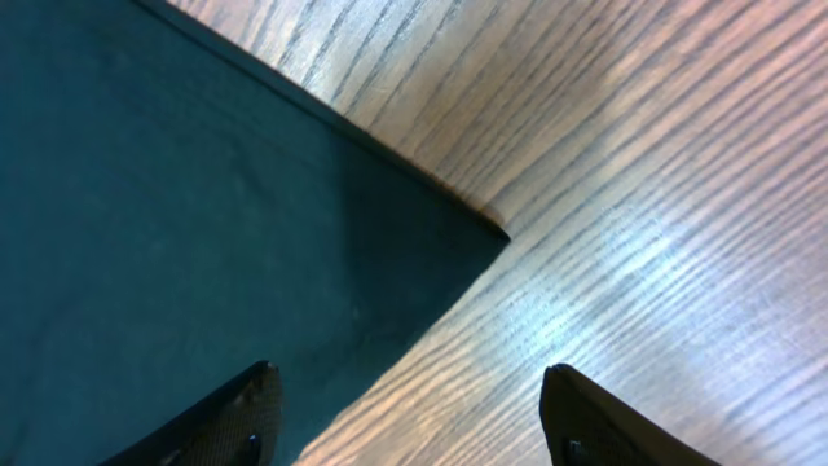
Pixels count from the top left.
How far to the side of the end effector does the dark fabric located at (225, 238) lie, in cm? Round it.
left by 8 cm

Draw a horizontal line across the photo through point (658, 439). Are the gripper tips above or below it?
above

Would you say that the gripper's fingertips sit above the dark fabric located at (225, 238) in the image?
no

